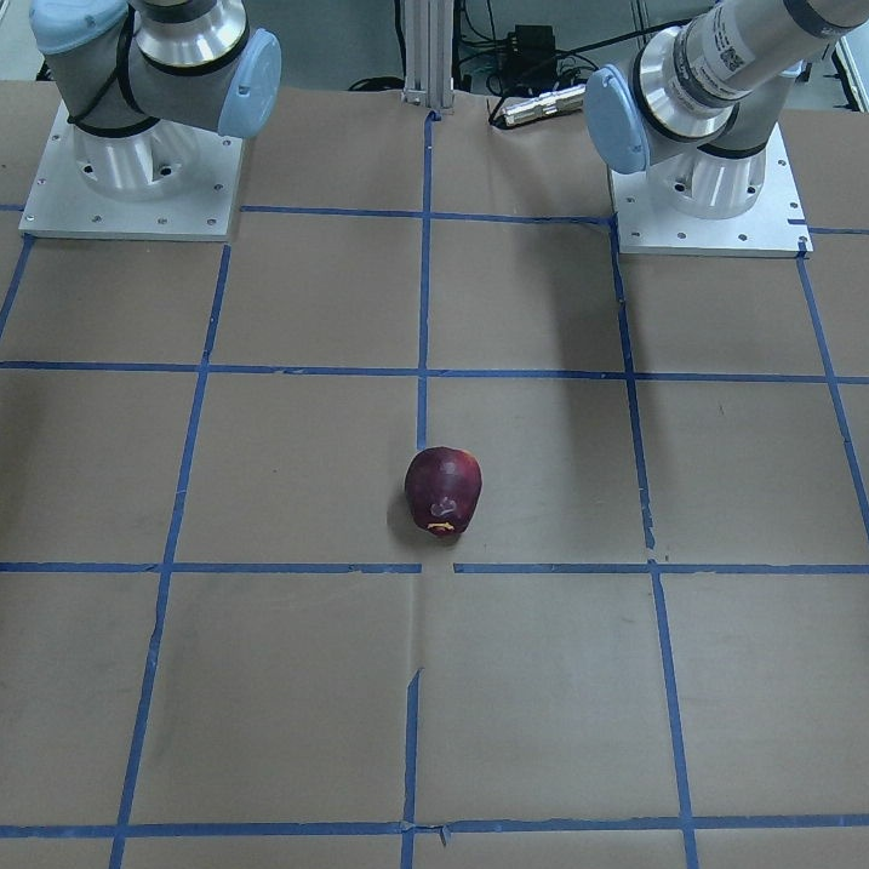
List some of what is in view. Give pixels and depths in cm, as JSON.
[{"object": "aluminium frame post", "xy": [427, 24], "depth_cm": 108.9}]
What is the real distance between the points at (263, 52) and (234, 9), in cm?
4.8
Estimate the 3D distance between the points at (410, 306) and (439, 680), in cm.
45.0
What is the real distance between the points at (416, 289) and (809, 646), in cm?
59.4
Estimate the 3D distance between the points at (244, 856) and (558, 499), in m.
0.443
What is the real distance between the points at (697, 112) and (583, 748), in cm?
63.5
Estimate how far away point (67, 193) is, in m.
1.060
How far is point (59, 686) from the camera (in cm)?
77.7
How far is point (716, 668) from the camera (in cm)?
81.9
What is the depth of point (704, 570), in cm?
86.8
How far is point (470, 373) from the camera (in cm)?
97.1
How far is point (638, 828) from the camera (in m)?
0.743
